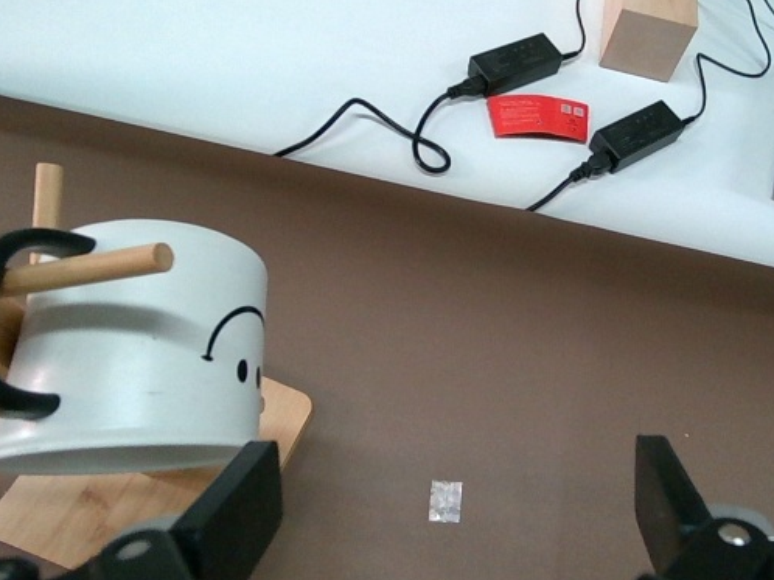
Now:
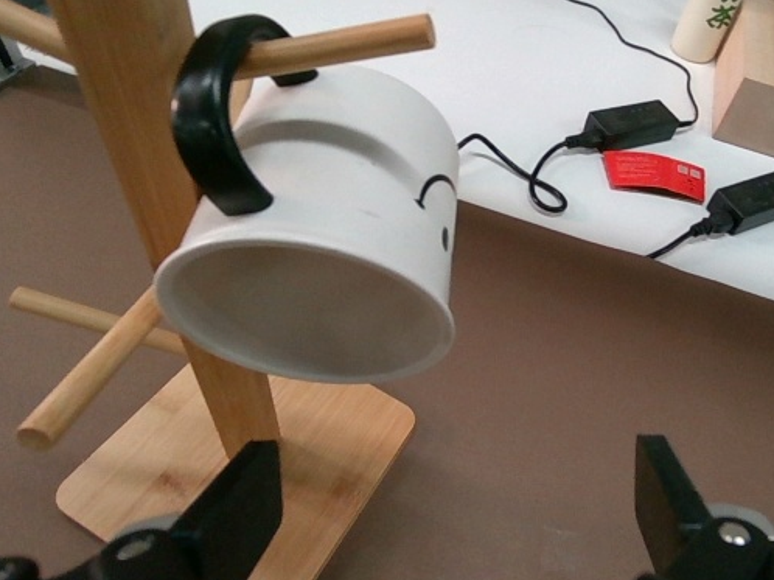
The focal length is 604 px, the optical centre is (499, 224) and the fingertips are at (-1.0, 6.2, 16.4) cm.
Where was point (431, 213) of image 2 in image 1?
[222, 359]
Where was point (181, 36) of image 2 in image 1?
out of view
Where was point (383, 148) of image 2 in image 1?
[164, 317]
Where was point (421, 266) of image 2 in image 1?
[213, 420]
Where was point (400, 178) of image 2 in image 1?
[183, 341]
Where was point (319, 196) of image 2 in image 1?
[102, 389]
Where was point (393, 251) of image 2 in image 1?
[181, 421]
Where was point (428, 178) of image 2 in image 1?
[216, 324]
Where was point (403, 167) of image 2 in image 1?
[187, 328]
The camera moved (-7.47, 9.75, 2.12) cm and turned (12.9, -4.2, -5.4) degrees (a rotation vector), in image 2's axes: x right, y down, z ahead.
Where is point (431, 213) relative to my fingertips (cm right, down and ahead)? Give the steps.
In image 1: (222, 359)
Lens distortion: small
With the camera's turn undone = (222, 359) rotated by (-12.9, 4.2, 5.4) degrees = (238, 478)
Parallax in y = 478 - 213 = 265 px
Pixels from centre = 478 - 224 = 254 px
Depth = (focal length * move down - pixels from centre * move ahead) / parallax = (604 * 9.75 - 254 * 2.12) / 265 = (5889 - 538.48) / 265 = 5350.52 / 265 = 20.2 cm
Right of the camera = (x - centre x) * depth / focal length = (431 - 499) * 20.2 / 604 = -2.3 cm
Down from the camera = (y - centre y) * depth / focal length = (213 - 224) * 20.2 / 604 = -0.4 cm
From the fingertips = (right, down, depth) - fingertips = (-2.3, -0.4, 20.2) - (-1.0, 6.2, 16.4) = (-1.3, -6.6, 3.8) cm
If I closed now, would that point be between the fingertips? no
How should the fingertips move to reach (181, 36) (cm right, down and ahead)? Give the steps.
In image 1: out of view, so can't triangulate
Estimated depth ~ 17.5 cm
Right of the camera = (x - centre x) * depth / focal length = (181 - 499) * 17.5 / 604 = -9.2 cm
Down from the camera = (y - centre y) * depth / focal length = (36 - 224) * 17.5 / 604 = -5.4 cm
From the fingertips = (right, down, depth) - fingertips = (-9.2, -5.4, 17.5) - (-1.0, 6.2, 16.4) = (-8.2, -11.6, 1.1) cm
If I closed now, would that point be between the fingertips? no
